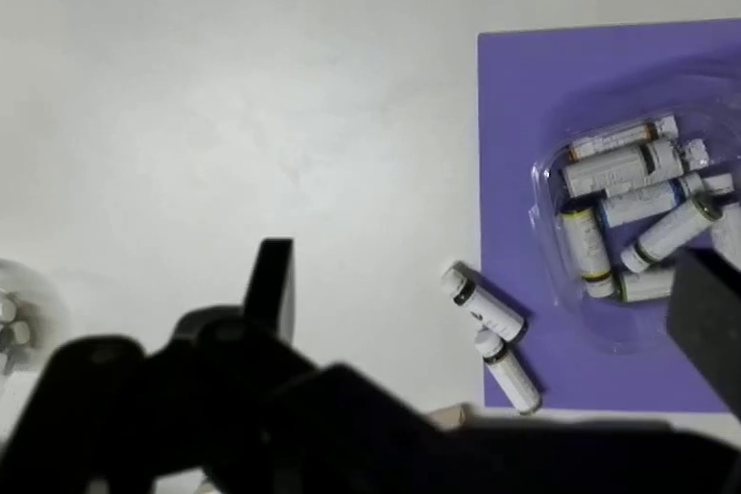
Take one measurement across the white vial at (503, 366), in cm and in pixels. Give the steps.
Real size ≈ 8.3 cm
Edges: (480, 331), (534, 411)
Size in the image = √((534 - 480)² + (411 - 331)²) = 97 px
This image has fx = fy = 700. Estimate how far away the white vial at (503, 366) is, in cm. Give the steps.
Distance = focal length · real size / size in the image = 700 · 8.3 / 97 = 59.9 cm
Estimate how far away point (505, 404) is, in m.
0.625
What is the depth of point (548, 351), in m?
0.603
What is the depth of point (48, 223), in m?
0.640
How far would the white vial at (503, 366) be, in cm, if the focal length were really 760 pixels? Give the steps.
Distance = focal length · real size / size in the image = 760 · 8.3 / 97 = 65.0 cm
